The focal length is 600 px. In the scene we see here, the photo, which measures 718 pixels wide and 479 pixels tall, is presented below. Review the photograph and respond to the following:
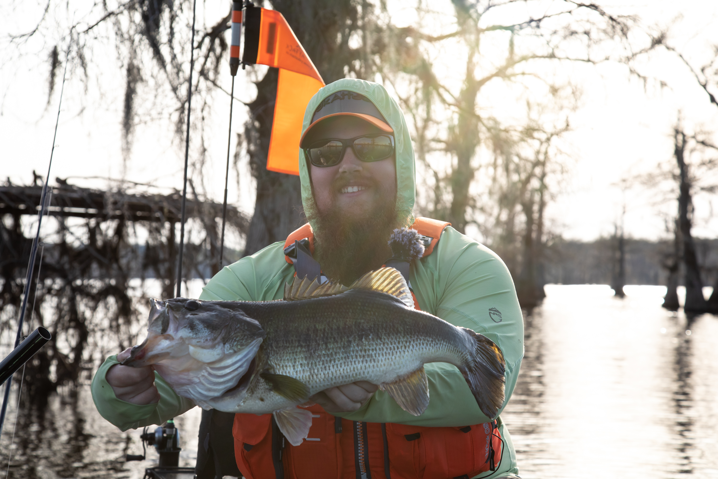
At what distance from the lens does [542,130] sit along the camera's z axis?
10.1m

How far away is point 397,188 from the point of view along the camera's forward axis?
132 inches

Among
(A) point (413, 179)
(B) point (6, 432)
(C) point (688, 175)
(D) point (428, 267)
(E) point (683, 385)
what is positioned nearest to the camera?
(D) point (428, 267)

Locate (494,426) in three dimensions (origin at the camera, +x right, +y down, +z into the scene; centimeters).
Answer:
(61, 84, 273)

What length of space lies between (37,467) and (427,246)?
21.7 feet

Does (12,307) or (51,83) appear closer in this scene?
(51,83)

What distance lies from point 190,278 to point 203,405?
6685 millimetres

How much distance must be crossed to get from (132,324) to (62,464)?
8.52ft

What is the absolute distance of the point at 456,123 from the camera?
9.77 meters

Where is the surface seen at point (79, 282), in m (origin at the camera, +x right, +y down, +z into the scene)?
(-4.41, 0.68, 9.54)

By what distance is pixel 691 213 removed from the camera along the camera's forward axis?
118 feet

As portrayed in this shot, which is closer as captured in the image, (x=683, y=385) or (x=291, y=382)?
(x=291, y=382)

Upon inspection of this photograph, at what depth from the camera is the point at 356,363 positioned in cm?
199

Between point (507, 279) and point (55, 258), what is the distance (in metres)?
8.39

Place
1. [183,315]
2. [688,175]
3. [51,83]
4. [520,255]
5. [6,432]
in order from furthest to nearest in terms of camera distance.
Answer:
[520,255], [688,175], [6,432], [51,83], [183,315]

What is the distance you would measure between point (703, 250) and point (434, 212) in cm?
4635

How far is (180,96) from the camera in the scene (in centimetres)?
703

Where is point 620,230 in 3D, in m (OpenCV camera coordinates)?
(28.64, -1.03, 66.06)

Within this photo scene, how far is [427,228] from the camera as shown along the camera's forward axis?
3.10m

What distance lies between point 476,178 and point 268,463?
8779 millimetres

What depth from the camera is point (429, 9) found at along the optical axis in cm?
821

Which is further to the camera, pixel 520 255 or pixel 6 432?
pixel 520 255

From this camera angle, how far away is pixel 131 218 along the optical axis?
28.3 feet
